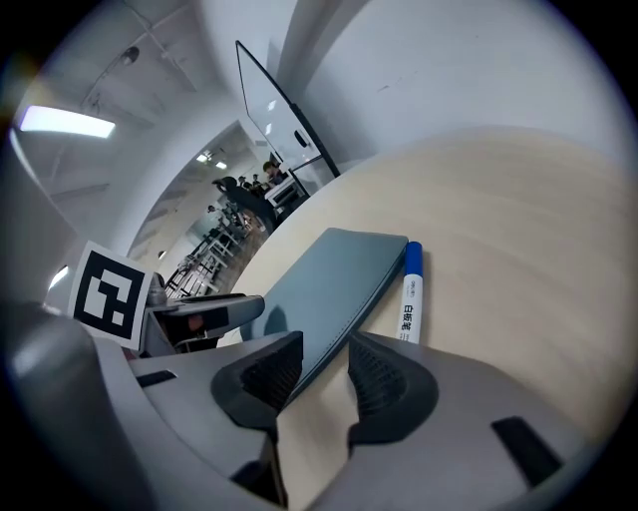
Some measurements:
depth from camera for the spot at <406, 175>
Tell me briefly. -> The camera sees the spot at <406, 175> at a depth of 265 millimetres.
Compute the norm of the vector from the spot at <339, 188> to the spot at <337, 398>. Tell me briefly. -> The distance separating the spot at <339, 188> and the spot at <337, 398> is roughly 472 millimetres.
How far does the camera sit from the spot at <337, 398>? Tell me briefly. -> The spot at <337, 398> is at a depth of 91 millimetres.
Camera distance of the spot at <206, 223>? Tell me briefly. -> The estimated depth of the spot at <206, 223> from the camera is 4027 millimetres.
